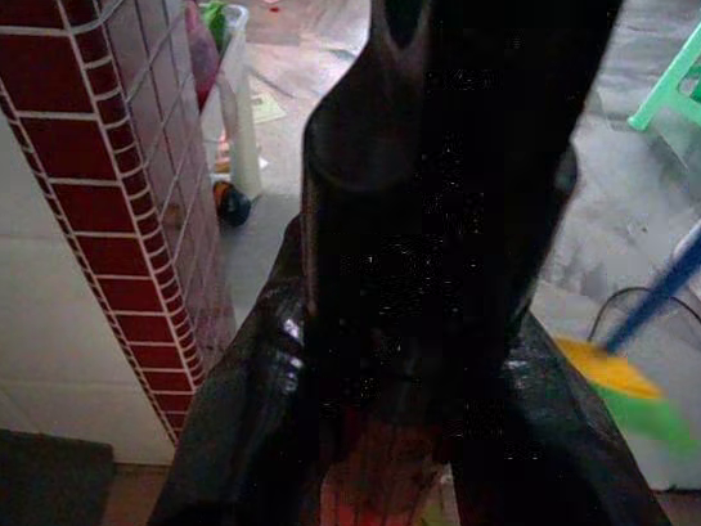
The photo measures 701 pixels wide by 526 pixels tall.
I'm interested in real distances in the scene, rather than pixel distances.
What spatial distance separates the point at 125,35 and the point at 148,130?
65 millimetres

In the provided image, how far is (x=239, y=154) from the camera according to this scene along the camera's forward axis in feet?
3.384

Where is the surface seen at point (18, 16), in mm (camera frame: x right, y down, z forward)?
(-164, -122, 253)

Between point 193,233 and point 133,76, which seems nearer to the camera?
point 133,76

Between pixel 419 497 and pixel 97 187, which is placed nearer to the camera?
pixel 419 497

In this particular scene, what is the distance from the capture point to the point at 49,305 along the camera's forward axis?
45.6 cm

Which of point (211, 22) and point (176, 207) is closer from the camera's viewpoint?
point (176, 207)

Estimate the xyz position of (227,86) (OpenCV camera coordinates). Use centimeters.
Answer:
(-17.8, -25.3, 74.4)

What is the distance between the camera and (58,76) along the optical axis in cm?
27.7

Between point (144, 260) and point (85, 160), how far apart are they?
0.096m

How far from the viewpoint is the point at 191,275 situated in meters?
0.480

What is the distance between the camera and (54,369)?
0.552 m

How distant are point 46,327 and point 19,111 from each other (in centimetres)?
25.9

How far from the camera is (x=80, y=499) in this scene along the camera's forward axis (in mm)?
711

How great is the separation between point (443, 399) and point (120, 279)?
0.395 m

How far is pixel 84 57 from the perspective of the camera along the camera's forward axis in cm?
27.1

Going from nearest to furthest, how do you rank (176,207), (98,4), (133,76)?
(98,4), (133,76), (176,207)

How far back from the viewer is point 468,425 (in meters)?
0.068

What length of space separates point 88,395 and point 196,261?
24.2 centimetres

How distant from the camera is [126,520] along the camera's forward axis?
737 mm

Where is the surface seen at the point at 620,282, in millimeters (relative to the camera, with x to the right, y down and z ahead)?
(532, 38, 1039)

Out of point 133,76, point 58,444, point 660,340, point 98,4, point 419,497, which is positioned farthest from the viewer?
point 660,340

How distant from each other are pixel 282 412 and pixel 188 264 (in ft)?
1.420
